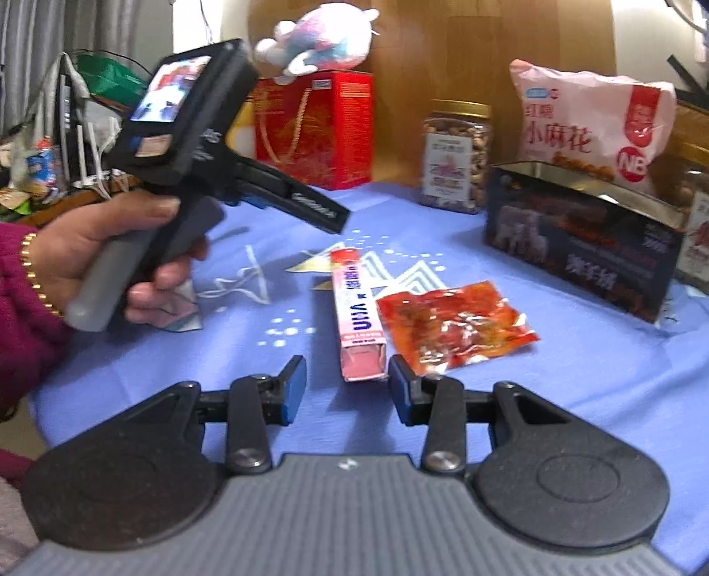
[request] Depth to the surface at (182, 170), please. Report lengths in cm. A rough figure will do.
[reply] About 14 cm.
[request] How far is the surface at (225, 153) from where the picture was taken? Report lengths in cm. A rough figure will do.
[reply] About 16 cm.
[request] how far behind the surface at (134, 523), depth-wise, is the surface at (155, 418)? Report lengths in cm. A rough figure will do.
[reply] About 4 cm.
[request] How far is the surface at (547, 339) to the surface at (155, 418)? Report lengths in cm. A rough figure will do.
[reply] About 21 cm.
[request] From this vantage point, how far off is the surface at (547, 339)? Report lengths in cm. A rough figure will do.
[reply] About 18 cm.
[request] Distance from the surface at (482, 436) to the surface at (225, 153)? Report lengths in cm. A rough figure will do.
[reply] About 19 cm.
